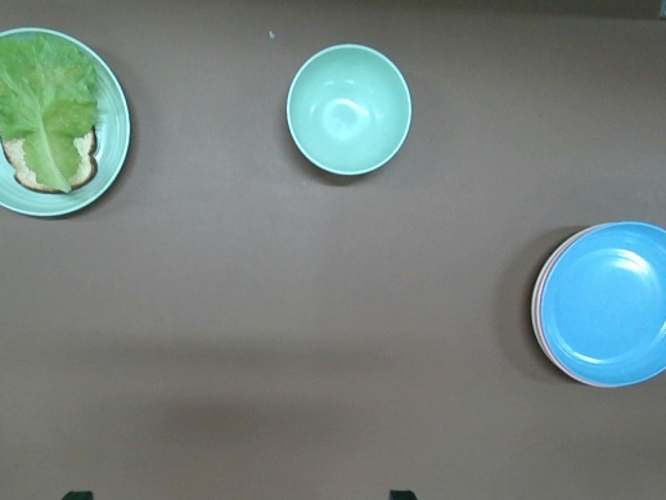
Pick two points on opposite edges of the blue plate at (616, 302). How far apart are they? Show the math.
Actual size ≈ 20.1 cm
Opposite edges: (606, 224), (606, 387)
Apparent size = 387 − 224 = 163 px
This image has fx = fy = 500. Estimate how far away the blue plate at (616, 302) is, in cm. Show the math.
Depth = focal length × actual size / apparent size = 500 × 20.1 / 163 = 61.7 cm
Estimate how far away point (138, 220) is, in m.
0.59
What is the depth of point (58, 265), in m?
0.59
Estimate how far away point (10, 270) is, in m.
0.59
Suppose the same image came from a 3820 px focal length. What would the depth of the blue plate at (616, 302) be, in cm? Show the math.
Depth = focal length × actual size / apparent size = 3820 × 20.1 / 163 = 471.1 cm
